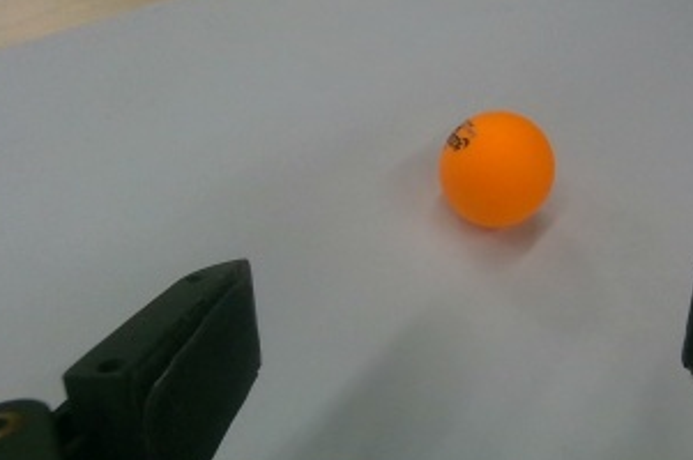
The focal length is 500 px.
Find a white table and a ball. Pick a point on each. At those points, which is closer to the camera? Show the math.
White table: at (222, 148), depth: about 19.6 cm
Ball: at (496, 169), depth: about 16.0 cm
Compare the depths: 16.0 < 19.6
Closer: ball
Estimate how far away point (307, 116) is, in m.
0.213
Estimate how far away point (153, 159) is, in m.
0.189
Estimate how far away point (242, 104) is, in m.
0.212
